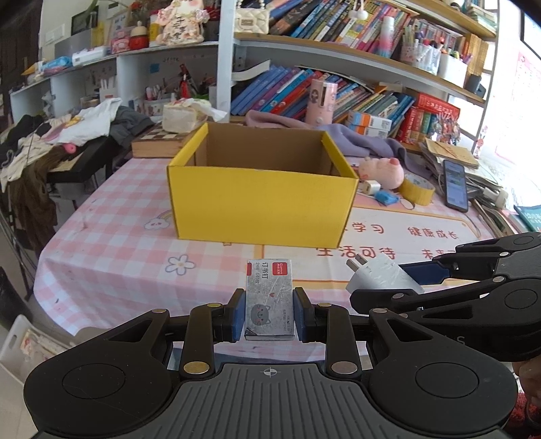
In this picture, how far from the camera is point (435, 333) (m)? 0.068
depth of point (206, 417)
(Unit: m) 0.042
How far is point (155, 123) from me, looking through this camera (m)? 0.709
